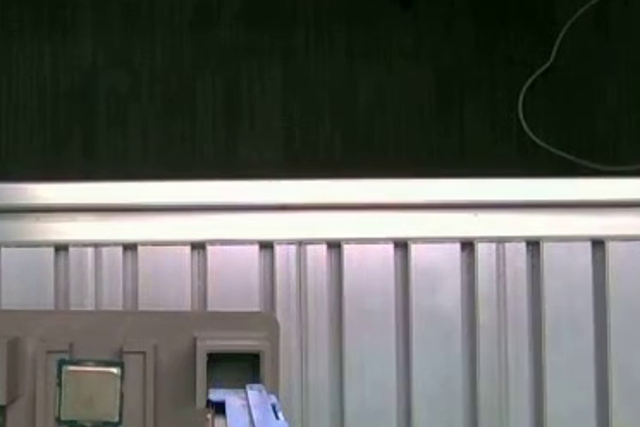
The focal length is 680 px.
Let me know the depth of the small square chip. Around 371 mm.
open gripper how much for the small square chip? Around 34 mm.
